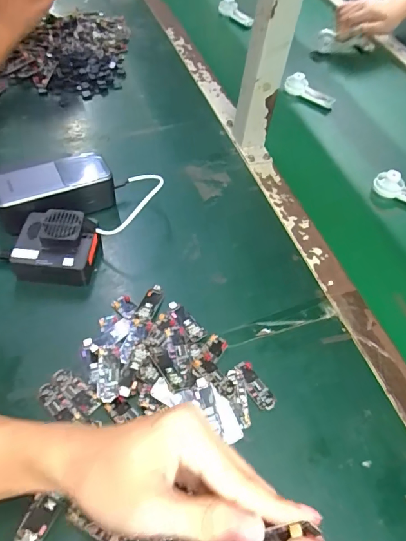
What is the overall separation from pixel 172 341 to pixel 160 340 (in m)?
0.012

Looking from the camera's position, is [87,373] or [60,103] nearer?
[87,373]

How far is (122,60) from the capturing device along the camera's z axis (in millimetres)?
716

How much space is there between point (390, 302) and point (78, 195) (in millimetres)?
425

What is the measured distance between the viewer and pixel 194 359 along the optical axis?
39.5 centimetres

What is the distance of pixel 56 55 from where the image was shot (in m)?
0.677

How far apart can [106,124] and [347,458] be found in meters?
0.537

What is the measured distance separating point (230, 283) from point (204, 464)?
0.257 m

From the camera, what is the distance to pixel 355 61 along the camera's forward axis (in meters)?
0.862

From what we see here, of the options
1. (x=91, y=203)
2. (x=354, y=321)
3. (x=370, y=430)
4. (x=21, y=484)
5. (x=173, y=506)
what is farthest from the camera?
(x=91, y=203)

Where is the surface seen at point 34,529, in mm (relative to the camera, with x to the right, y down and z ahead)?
(-127, 195, 309)

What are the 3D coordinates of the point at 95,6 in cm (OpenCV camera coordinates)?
(-21.8, -53.3, 82.9)

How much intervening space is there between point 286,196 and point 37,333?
1.147 feet

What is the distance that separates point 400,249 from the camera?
0.553 m

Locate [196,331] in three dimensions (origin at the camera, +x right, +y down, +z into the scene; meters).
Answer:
(-0.007, 0.062, 0.416)

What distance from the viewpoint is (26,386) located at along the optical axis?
0.376 metres

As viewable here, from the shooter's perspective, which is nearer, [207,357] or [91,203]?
[207,357]

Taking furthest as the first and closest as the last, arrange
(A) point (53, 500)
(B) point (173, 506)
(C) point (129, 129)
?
(C) point (129, 129)
(A) point (53, 500)
(B) point (173, 506)

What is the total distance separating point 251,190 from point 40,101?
1.228 ft

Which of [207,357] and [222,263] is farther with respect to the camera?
[222,263]

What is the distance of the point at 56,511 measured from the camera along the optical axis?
12.45 inches

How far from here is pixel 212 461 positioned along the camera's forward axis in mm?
223

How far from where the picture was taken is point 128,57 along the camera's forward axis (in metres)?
0.727
